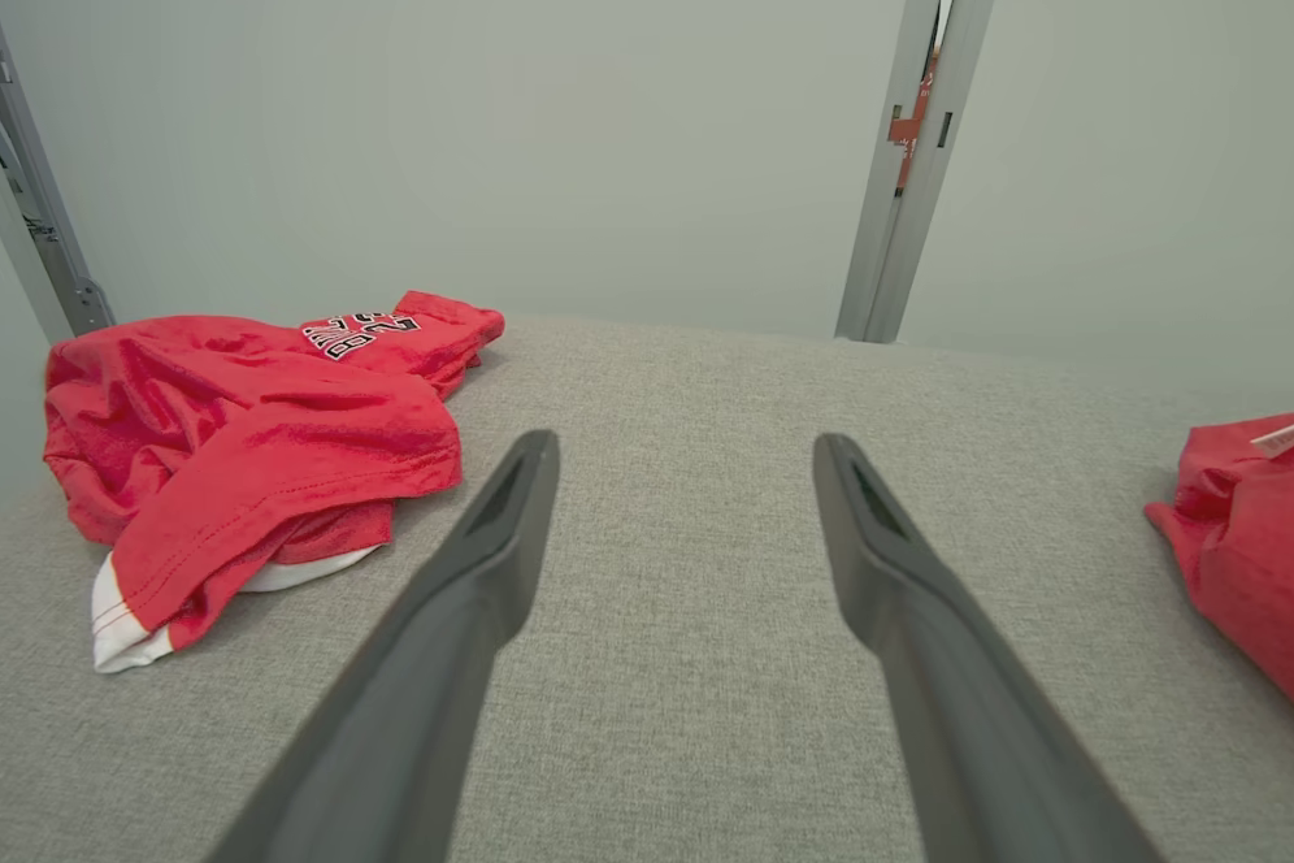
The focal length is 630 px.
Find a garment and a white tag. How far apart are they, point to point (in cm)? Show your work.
Garment: pixel (247, 434), depth ≈ 24.8 cm
White tag: pixel (1275, 443), depth ≈ 25.5 cm
Gap across the image ≈ 42.2 cm
Depth gap = 25.5 − 24.8 = 0.7 cm
Distance = √(gap across the image² + depth gap²) = √(42.2² + 0.7²) = 42.2 cm
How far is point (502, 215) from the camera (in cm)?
72.7
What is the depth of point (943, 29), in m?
0.60
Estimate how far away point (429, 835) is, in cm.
6.1
